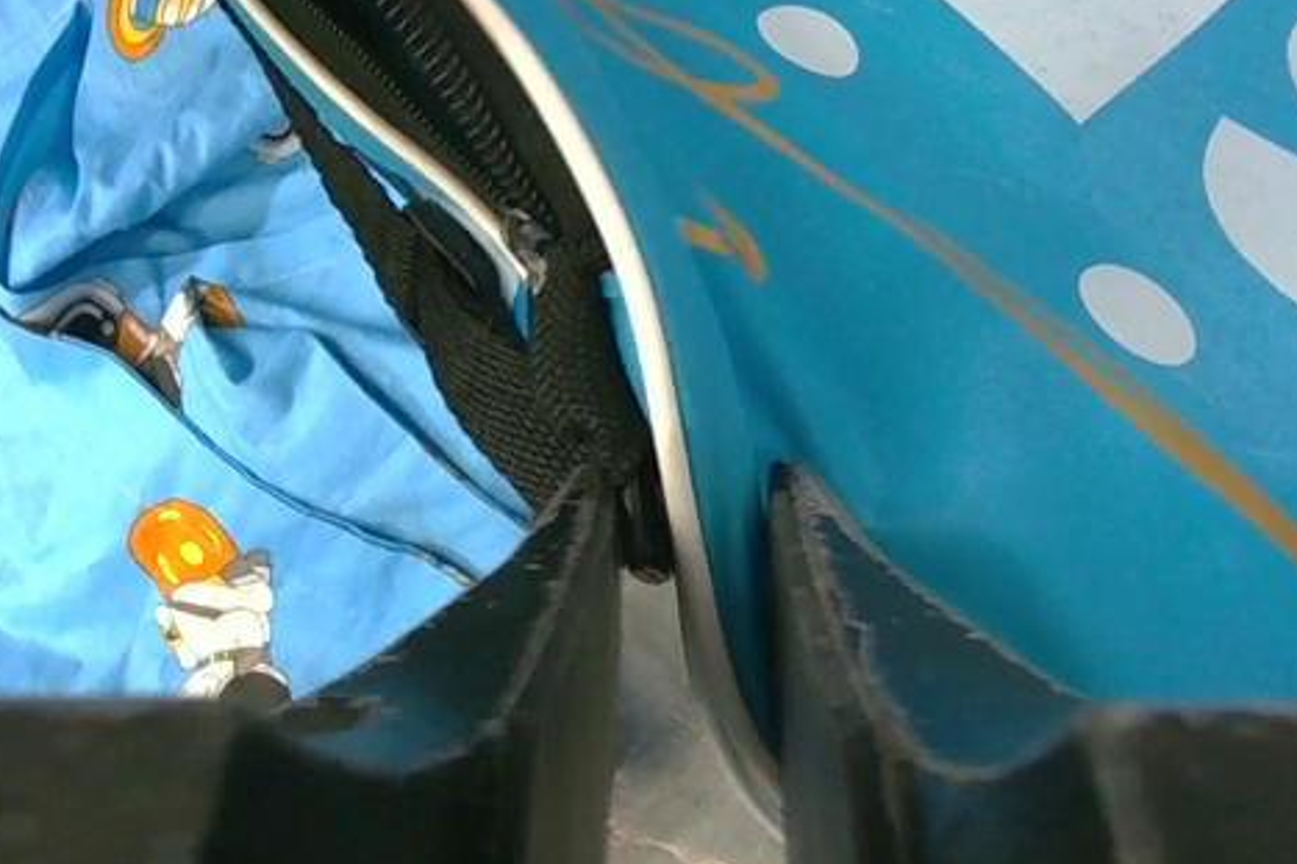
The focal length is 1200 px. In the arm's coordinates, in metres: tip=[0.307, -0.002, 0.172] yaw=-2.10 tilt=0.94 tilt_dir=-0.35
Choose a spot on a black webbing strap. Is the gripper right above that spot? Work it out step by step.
Black webbing strap: pixel (554, 368)
Spot straight below the gripper: (695, 480)
Error right in the picture ≈ -0.014 m
Error up in the picture ≈ 0.014 m
Picture right, in the arm's axes = (cos(yaw), sin(yaw)) = (cos(-2.10), sin(-2.10)) = (-0.505, -0.863)
Picture up, in the arm's axes = (-sin(yaw), cos(yaw)) = (0.863, -0.505)
Move = error right * picture right + error up * picture up = -0.014 * (-0.505, -0.863) + 0.014 * (0.863, -0.505) = (0.019, 0.005) m
Goal = tip + move = (0.307, -0.002) + (0.019, 0.005) = (0.326, 0.003) m
Distance to move = sqrt(0.019^2 + 0.005^2) = 0.01965 m
Lined up (within 0.02 m)? 0.01965 < 0.02, so yes
